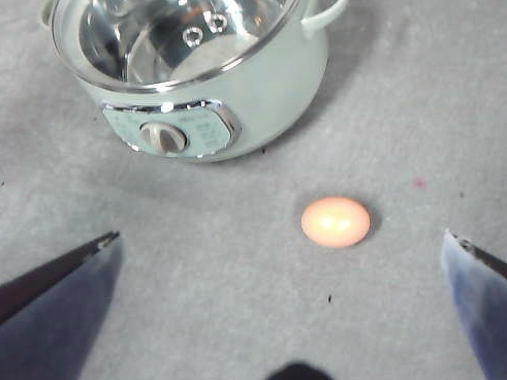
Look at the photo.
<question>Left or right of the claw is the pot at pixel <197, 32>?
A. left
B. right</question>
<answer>A.</answer>
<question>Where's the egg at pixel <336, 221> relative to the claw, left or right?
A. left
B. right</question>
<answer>B.</answer>
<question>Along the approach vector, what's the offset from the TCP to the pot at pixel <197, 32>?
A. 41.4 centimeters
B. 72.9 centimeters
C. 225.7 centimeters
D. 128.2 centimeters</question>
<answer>A.</answer>
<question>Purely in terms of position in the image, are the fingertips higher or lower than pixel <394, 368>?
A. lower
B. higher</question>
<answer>B.</answer>
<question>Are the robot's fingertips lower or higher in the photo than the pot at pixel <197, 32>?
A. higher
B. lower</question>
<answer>B.</answer>
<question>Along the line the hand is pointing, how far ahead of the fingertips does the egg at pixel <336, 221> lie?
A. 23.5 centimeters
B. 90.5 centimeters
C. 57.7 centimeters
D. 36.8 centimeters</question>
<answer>A.</answer>
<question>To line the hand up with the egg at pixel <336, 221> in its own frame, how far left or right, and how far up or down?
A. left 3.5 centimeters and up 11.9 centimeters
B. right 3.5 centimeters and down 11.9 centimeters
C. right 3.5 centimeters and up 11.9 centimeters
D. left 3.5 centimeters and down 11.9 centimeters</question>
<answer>B.</answer>
